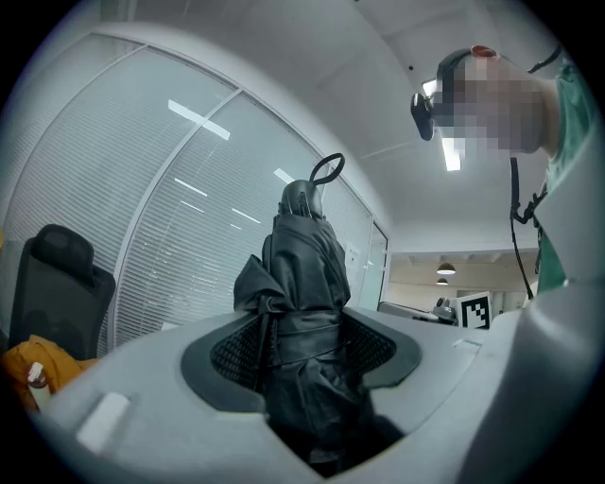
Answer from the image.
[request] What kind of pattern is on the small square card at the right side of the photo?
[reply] Black and white blocky squares
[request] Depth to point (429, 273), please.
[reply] 471 cm from the camera.
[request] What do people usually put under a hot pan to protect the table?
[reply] A trivet or heat-resistant mat
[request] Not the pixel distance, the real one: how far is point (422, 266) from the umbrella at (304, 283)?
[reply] It comes to 725 cm.
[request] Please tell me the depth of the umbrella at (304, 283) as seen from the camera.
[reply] Around 8 cm.
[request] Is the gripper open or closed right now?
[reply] It is partly open, with its dark pads on either side of the black object between them.
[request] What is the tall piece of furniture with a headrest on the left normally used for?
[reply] It is an office chair, used for sitting at a desk.
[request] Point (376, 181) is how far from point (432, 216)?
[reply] About 139 cm.
